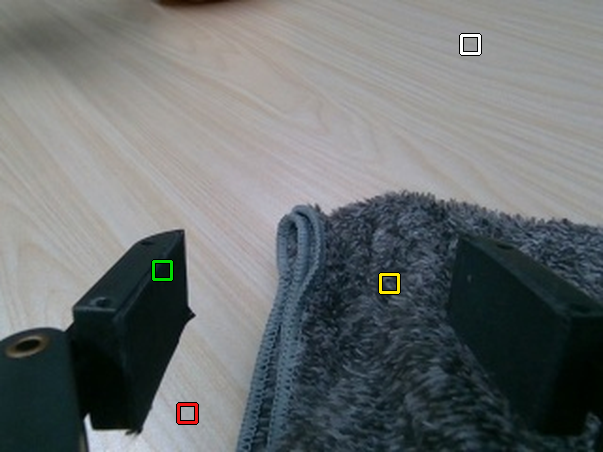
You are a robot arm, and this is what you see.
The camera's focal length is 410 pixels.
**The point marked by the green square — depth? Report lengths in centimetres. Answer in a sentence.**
I'd say 8.2 cm.

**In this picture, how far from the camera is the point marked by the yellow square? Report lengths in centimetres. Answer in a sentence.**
It's roughly 14.6 cm from the lens.

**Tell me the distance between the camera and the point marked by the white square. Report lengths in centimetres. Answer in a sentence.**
I'd estimate 29.4 cm.

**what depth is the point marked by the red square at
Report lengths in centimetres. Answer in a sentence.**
It's 14.0 cm away.

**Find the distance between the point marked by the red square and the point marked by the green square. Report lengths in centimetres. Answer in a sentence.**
I get 8.1 cm.

